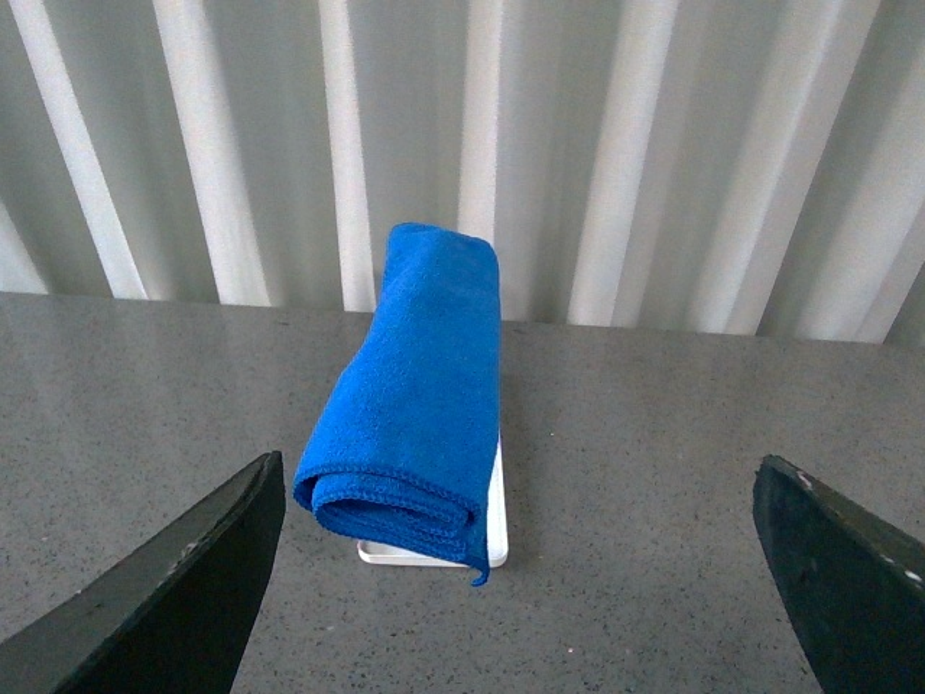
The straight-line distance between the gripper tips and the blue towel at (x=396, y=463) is 196 mm.
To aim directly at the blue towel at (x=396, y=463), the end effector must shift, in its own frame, down.
